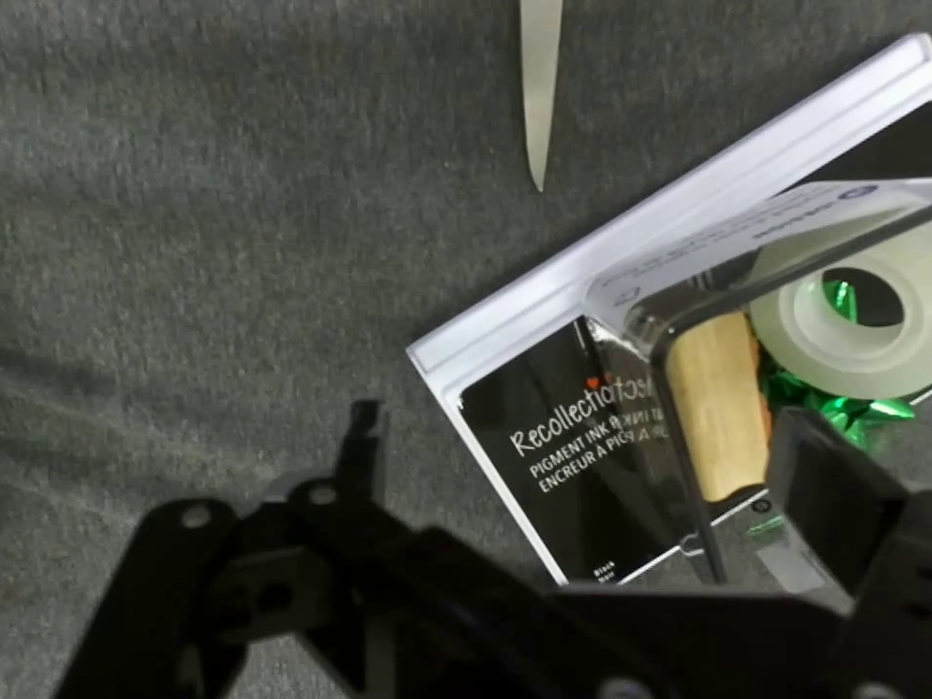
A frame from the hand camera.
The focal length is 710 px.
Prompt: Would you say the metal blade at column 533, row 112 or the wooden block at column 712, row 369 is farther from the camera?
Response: The metal blade

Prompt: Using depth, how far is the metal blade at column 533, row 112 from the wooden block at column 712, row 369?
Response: 99 mm

